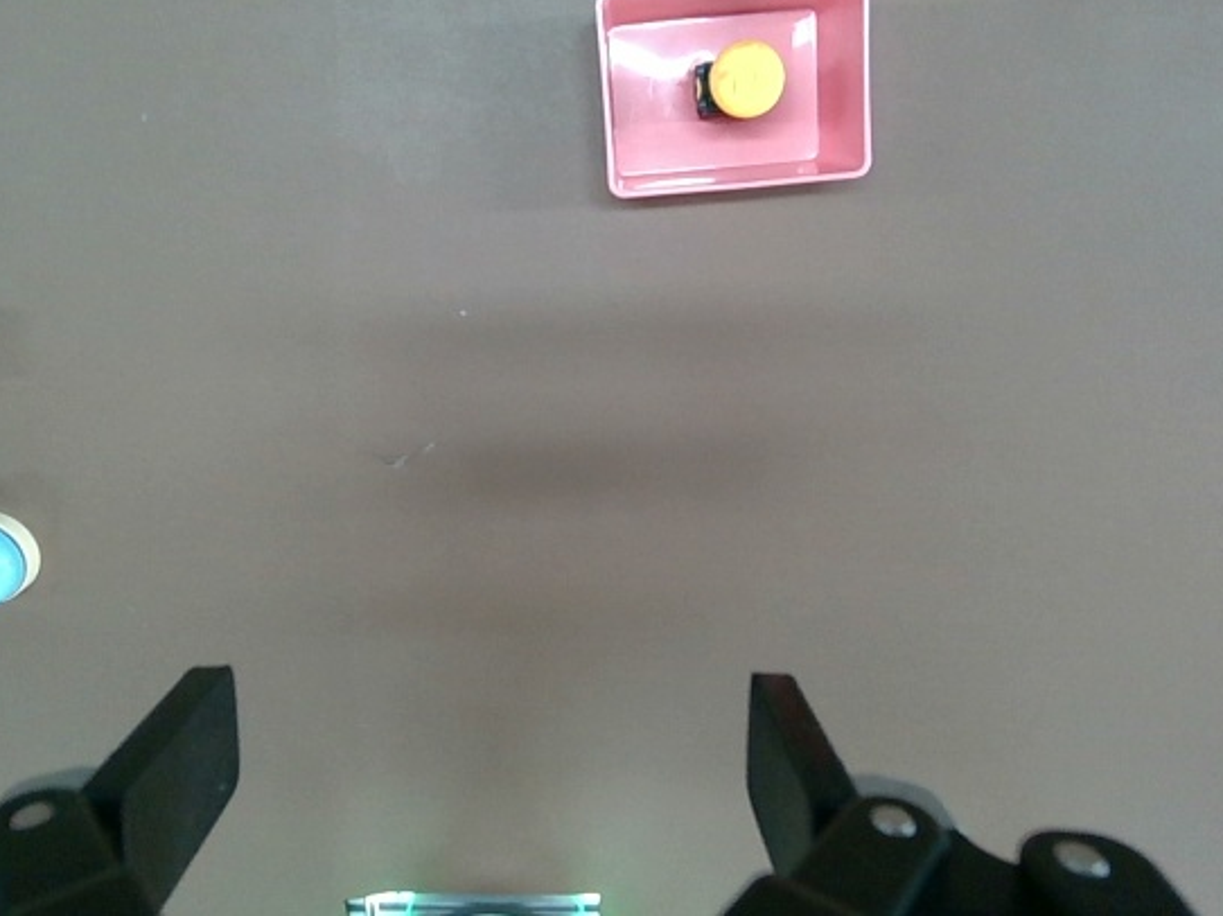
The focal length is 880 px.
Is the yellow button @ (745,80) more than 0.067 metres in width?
no
